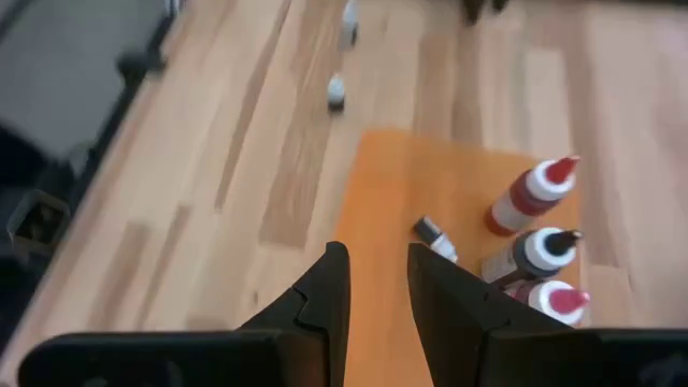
How much farther forward along the tool axis is the red-labelled bottle near (543,184) than the fingertips?
[A] 22.0 cm
[B] 14.2 cm
[B] 14.2 cm
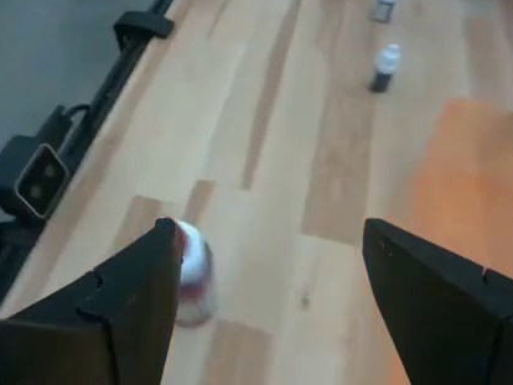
How much farther forward along the tool axis is the white cap near (387,62) than the fingertips?
[A] 37.2 cm
[B] 26.5 cm
[B] 26.5 cm
